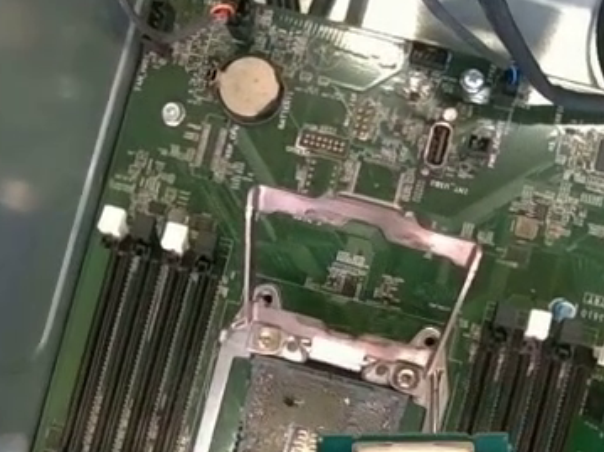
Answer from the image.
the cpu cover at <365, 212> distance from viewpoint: 0.220 metres
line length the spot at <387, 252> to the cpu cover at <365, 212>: 0.015 metres
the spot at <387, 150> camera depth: 0.222 metres
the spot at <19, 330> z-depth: 0.209 metres
